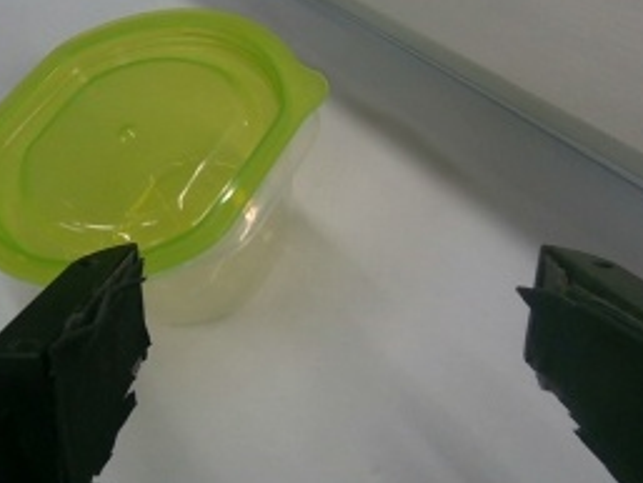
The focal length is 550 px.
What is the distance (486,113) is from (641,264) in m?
0.08

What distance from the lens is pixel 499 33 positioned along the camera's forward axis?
0.22 metres

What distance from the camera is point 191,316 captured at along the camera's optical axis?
19.0cm

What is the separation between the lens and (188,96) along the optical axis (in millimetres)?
165

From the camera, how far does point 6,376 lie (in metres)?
0.06

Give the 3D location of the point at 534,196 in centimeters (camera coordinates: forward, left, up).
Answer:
(19.3, -7.3, 1.6)

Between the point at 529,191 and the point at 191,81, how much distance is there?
0.395 feet

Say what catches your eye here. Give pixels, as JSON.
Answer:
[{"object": "tub", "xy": [136, 156]}]

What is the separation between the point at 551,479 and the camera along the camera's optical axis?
14.7cm

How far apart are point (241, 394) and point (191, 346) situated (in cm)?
2.6

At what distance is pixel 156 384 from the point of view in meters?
0.18

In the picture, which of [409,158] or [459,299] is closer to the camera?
[459,299]

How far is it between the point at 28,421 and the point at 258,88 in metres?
0.12

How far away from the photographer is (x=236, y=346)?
0.596 feet

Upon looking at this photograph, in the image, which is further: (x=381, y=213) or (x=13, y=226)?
(x=381, y=213)

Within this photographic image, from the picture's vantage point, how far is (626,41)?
0.670 ft

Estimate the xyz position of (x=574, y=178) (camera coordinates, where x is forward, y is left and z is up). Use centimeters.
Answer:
(19.4, -8.7, 2.2)

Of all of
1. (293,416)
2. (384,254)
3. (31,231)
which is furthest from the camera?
(384,254)
